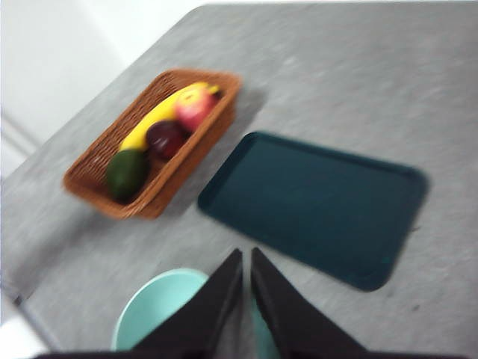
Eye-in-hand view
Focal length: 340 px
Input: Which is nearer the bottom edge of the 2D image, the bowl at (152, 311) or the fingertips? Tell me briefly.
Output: The bowl at (152, 311) is nearer the bottom of the 2D image than the fingertips.
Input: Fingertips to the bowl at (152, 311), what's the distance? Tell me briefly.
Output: roughly 29.7 centimetres
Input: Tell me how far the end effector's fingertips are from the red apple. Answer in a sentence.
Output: It's 42.5 centimetres.
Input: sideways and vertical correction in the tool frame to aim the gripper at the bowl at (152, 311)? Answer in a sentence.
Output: Move 10.3 centimetres left and 20.1 centimetres down.
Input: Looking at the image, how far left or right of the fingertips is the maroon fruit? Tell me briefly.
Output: For the maroon fruit: 12.1 centimetres left.
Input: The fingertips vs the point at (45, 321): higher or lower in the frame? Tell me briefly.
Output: The fingertips are higher in the frame.
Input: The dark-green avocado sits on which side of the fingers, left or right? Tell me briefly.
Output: Easy: left.
